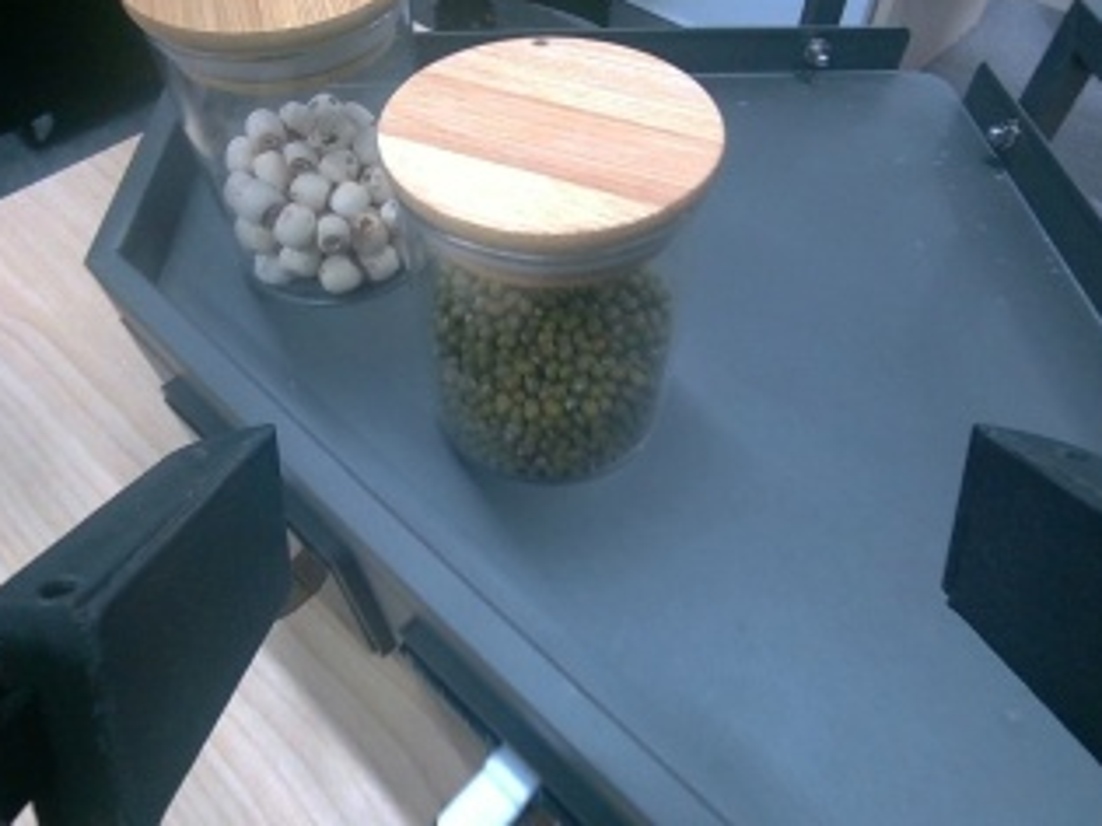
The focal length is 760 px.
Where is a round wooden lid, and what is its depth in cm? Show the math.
Location: (551, 134)
Endpoints: (383, 147), (722, 147)
Apparent size = 722 - 383 = 339 px
True size ~ 6.6 cm
Depth = focal length * true size / apparent size = 760 * 6.6 / 339 = 14.8 cm
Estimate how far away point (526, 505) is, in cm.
19.6
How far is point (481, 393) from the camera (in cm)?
17.8
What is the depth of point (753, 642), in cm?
17.4
